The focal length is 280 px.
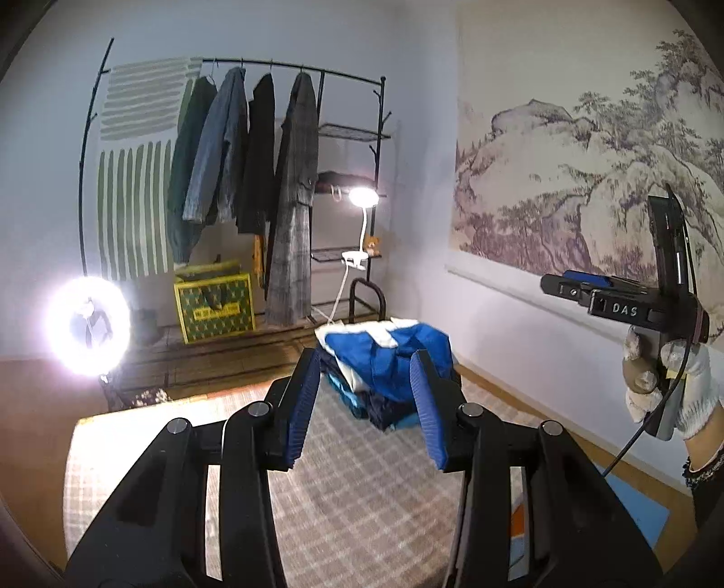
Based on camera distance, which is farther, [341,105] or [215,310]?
[341,105]

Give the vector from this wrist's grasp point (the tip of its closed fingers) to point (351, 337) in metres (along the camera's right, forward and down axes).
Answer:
(-0.034, 0.575, 0.092)

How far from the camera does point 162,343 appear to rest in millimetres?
999

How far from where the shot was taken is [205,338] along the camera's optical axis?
3.500ft

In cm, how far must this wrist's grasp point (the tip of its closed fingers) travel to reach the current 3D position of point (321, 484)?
48.3

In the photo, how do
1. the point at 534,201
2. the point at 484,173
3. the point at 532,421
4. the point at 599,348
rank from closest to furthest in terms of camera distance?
the point at 532,421, the point at 599,348, the point at 534,201, the point at 484,173

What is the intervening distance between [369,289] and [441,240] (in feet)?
1.784

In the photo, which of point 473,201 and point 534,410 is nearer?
point 534,410

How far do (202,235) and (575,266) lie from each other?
1.654 m

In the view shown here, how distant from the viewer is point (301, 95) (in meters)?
0.862

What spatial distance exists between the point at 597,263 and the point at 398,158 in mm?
1461

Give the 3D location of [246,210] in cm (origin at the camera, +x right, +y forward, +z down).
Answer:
(-41.2, 88.4, -27.2)

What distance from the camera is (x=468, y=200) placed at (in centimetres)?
134.1

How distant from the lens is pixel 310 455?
20.43 inches

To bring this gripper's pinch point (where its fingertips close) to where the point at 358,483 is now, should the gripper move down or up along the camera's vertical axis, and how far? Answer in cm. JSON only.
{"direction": "down", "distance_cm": 35.6}

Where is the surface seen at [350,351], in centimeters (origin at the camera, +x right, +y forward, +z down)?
(-3.4, 64.1, 14.8)

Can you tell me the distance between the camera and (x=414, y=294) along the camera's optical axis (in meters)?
1.830

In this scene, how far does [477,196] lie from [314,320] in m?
1.049

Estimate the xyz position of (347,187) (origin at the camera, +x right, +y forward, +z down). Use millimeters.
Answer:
(-80, 1220, -459)

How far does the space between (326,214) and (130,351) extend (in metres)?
1.366

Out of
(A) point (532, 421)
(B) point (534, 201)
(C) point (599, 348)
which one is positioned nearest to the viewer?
(A) point (532, 421)

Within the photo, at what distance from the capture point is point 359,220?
1.857m

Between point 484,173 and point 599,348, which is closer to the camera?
point 599,348

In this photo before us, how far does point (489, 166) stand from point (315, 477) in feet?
4.640

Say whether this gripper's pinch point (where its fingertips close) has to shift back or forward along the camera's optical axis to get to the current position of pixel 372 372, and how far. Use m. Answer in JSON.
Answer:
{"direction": "forward", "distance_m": 0.462}

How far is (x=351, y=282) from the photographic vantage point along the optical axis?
6.180ft

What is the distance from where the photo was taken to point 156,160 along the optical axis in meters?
0.794
